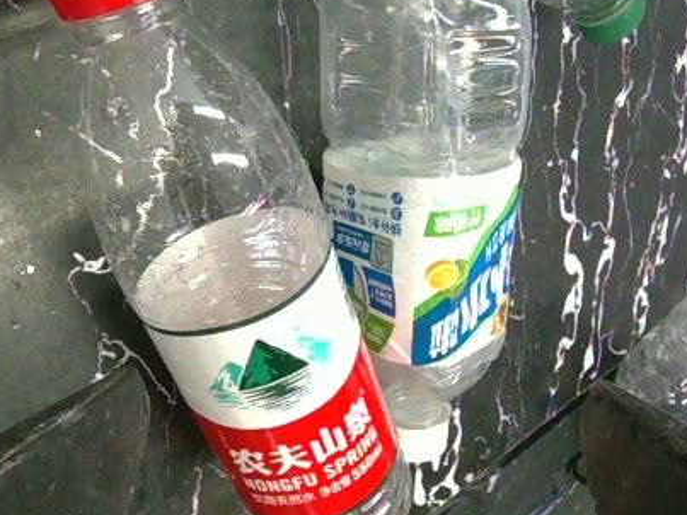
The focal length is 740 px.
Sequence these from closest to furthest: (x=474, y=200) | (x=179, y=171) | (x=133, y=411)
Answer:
(x=133, y=411) → (x=179, y=171) → (x=474, y=200)

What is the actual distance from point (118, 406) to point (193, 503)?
16.3 cm

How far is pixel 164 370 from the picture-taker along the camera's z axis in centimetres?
25.8

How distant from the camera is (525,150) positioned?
0.386m

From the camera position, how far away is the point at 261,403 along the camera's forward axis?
0.217 metres

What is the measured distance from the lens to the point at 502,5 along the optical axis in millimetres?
239

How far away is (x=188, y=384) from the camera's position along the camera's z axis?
22.0 centimetres

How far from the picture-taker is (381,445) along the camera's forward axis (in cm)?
25.0

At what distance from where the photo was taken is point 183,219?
18.9cm

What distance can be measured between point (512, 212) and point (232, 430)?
0.126 metres

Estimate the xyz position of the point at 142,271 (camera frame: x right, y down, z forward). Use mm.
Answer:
(-53, 4, 197)

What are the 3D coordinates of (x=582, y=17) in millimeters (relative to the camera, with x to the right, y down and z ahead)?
(110, -111, 342)

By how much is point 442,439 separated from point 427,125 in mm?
140

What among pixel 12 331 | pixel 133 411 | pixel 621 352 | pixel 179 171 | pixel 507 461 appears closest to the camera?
pixel 133 411

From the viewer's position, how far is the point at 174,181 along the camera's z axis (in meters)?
0.186

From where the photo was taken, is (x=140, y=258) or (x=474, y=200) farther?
(x=474, y=200)

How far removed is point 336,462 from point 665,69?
37.5 centimetres

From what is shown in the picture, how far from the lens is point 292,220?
0.665 feet

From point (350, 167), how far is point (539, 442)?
303mm

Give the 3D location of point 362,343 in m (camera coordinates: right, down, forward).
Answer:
(0.006, 0.028, 0.240)

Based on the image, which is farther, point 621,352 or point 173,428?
point 621,352

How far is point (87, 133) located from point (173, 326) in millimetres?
55

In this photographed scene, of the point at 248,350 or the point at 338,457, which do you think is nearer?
the point at 248,350
